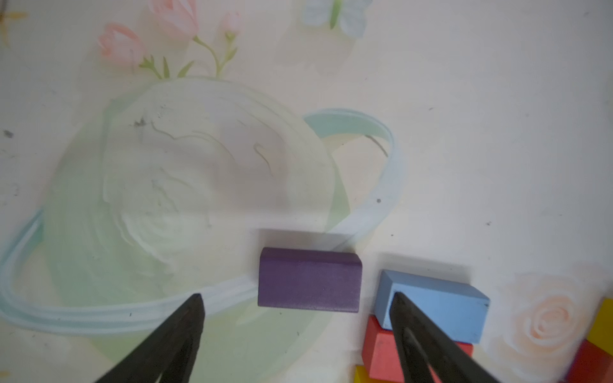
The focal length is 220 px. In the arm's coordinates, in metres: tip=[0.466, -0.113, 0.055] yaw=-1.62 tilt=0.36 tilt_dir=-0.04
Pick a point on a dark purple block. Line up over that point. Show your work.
Dark purple block: at (309, 280)
Where the gripper would land: (300, 270)
Gap right in the picture ≈ 0.005 m
Gap up in the picture ≈ -0.006 m
Picture right, in the arm's axes = (cos(yaw), sin(yaw)) = (cos(-1.62), sin(-1.62)) = (-0.049, -0.999)
Picture up, in the arm's axes = (-sin(yaw), cos(yaw)) = (0.999, -0.049)
Move = gap right × picture right + gap up × picture up = 0.005 × (-0.049, -0.999) + (-0.006) × (0.999, -0.049) = (-0.006, -0.005) m
Target = tip + move = (0.466, -0.113) + (-0.006, -0.005) = (0.460, -0.118) m
Length of the move = √((-0.006)² + (-0.005)²) = 0.008 m
Lined up to begin with (within 0.02 m)? 0.008 < 0.02, so yes
